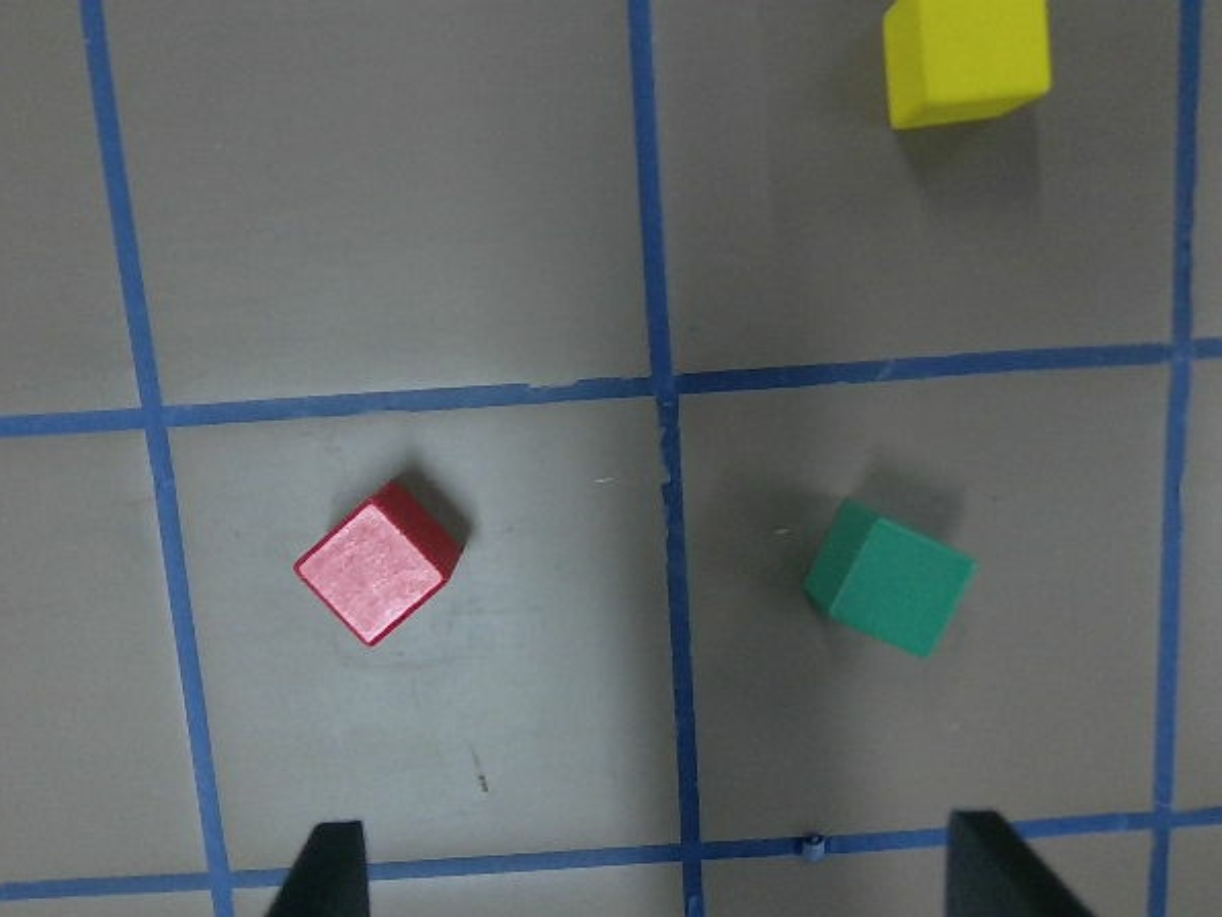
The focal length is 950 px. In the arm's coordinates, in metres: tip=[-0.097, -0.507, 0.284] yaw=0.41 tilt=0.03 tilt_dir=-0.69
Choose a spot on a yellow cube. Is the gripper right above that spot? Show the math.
Yellow cube: at (964, 60)
Spot straight below the gripper: (597, 529)
Error right in the picture: about 0.147 m
Error up in the picture: about 0.193 m
Picture right, in the arm's axes = (cos(yaw), sin(yaw)) = (cos(0.41), sin(0.41)) = (0.917, 0.399)
Picture up, in the arm's axes = (-sin(yaw), cos(yaw)) = (-0.399, 0.917)
Move = error right * picture right + error up * picture up = 0.147 * (0.917, 0.399) + 0.193 * (-0.399, 0.917) = (0.058, 0.236) m
Goal = tip + move = (-0.097, -0.507) + (0.058, 0.236) = (-0.039, -0.271) m
Length of the move = sqrt(0.058^2 + 0.236^2) = 0.243 m
Lined up (within 0.02 m)? 0.243 >= 0.02, so no
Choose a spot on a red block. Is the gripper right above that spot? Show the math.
Red block: at (390, 554)
Spot straight below the gripper: (597, 529)
Error right in the picture: about -0.090 m
Error up in the picture: about 0.001 m
Picture right, in the arm's axes = (cos(yaw), sin(yaw)) = (cos(0.41), sin(0.41)) = (0.917, 0.399)
Picture up, in the arm's axes = (-sin(yaw), cos(yaw)) = (-0.399, 0.917)
Move = error right * picture right + error up * picture up = -0.090 * (0.917, 0.399) + 0.001 * (-0.399, 0.917) = (-0.083, -0.035) m
Goal = tip + move = (-0.097, -0.507) + (-0.083, -0.035) = (-0.180, -0.542) m
Length of the move = sqrt((-0.083)^2 + (-0.035)^2) = 0.090 m
Lined up (within 0.02 m)? 0.090 >= 0.02, so no
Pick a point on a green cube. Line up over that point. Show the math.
Green cube: at (890, 583)
Spot straight below the gripper: (597, 529)
Error right in the picture: about 0.124 m
Error up in the picture: about -0.018 m
Picture right, in the arm's axes = (cos(yaw), sin(yaw)) = (cos(0.41), sin(0.41)) = (0.917, 0.399)
Picture up, in the arm's axes = (-sin(yaw), cos(yaw)) = (-0.399, 0.917)
Move = error right * picture right + error up * picture up = 0.124 * (0.917, 0.399) + (-0.018) * (-0.399, 0.917) = (0.121, 0.033) m
Goal = tip + move = (-0.097, -0.507) + (0.121, 0.033) = (0.024, -0.474) m
Length of the move = sqrt(0.121^2 + 0.033^2) = 0.125 m
Lined up already (within 0.02 m)? 0.125 >= 0.02, so no
